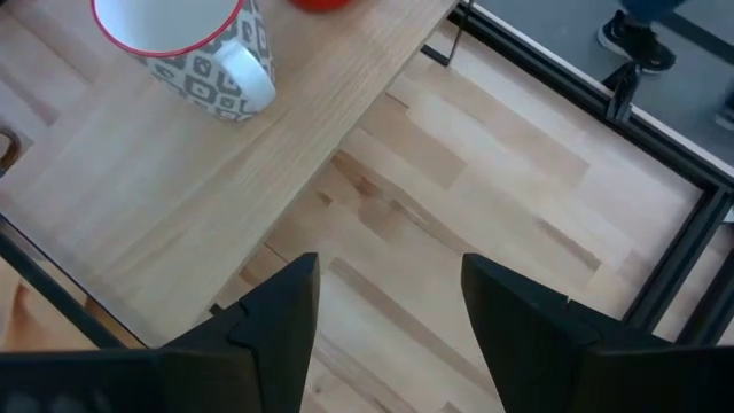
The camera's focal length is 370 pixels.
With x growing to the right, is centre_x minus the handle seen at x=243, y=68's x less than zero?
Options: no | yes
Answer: no
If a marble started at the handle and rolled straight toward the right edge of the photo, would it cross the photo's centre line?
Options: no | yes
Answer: yes
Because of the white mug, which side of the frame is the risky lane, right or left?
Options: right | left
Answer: left
